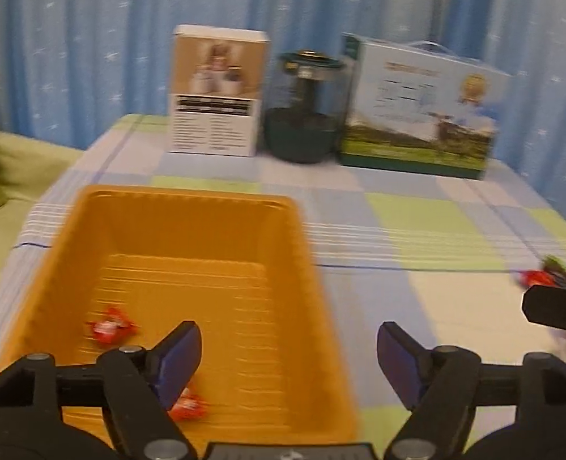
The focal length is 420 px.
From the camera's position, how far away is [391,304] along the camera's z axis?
1.313ft

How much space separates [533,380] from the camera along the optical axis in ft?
0.25

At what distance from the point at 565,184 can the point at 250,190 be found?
2.594 feet

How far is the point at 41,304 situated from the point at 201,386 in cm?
12.9

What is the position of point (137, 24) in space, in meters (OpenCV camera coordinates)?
(-0.355, -0.500, 0.900)

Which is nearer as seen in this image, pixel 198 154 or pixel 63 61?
pixel 198 154

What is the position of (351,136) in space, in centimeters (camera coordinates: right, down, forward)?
(10.7, -14.6, 64.3)

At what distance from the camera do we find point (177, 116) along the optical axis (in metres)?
0.60

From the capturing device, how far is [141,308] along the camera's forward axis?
13.72 inches

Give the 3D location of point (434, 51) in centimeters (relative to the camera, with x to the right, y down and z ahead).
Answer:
(25.3, -30.0, 63.3)

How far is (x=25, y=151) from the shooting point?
98.7 cm

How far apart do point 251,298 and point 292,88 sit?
14.59 inches

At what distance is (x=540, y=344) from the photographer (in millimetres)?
366

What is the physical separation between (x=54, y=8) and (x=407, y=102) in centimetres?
97.2

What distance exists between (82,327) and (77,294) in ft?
0.09

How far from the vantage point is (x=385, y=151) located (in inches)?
26.00

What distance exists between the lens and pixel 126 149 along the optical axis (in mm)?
613

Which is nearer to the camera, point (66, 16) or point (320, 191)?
point (320, 191)

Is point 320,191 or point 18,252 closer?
point 18,252

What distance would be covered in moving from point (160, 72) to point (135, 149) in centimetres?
42.9

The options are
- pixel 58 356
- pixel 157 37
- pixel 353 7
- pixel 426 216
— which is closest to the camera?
pixel 58 356

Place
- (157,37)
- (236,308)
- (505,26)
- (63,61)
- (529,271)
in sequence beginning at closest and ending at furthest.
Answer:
(236,308) < (529,271) < (505,26) < (157,37) < (63,61)

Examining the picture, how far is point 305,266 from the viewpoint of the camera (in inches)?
12.98
